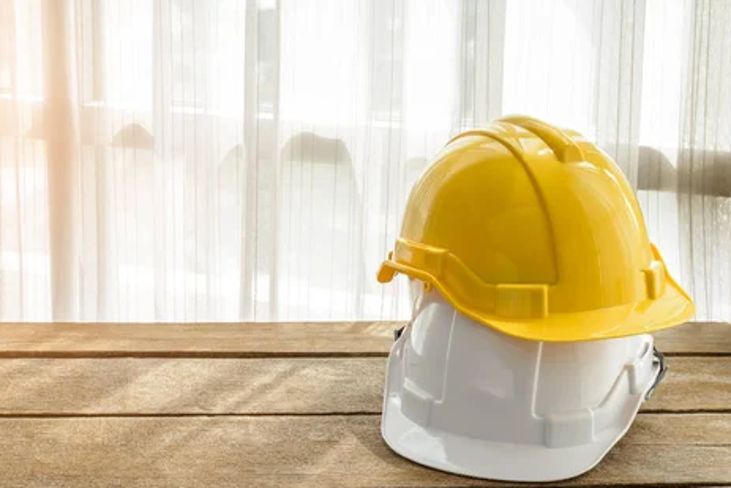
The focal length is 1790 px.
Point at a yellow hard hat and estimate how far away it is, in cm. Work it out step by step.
Location: (536, 239)
Opposite edges: (416, 185), (693, 308)
Apparent size = sqrt((693 - 416)^2 + (308 - 185)^2) = 303 px
Actual size: about 25.0 cm
Distance = focal length * actual size / apparent size = 1790 * 25.0 / 303 = 147.7 cm
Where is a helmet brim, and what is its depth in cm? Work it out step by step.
Location: (496, 452)
Opposite edges: (382, 433), (610, 449)
Apparent size = sqrt((610 - 382)^2 + (449 - 433)^2) = 229 px
Actual size: about 18.9 cm
Distance = focal length * actual size / apparent size = 1790 * 18.9 / 229 = 147.7 cm
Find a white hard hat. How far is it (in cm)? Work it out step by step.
Location: (509, 397)
Opposite edges: (386, 390), (641, 403)
Apparent size = sqrt((641 - 386)^2 + (403 - 390)^2) = 255 px
Actual size: about 21.4 cm
Distance = focal length * actual size / apparent size = 1790 * 21.4 / 255 = 150.2 cm
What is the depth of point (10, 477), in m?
1.45
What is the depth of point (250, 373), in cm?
173.5
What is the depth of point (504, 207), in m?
1.46
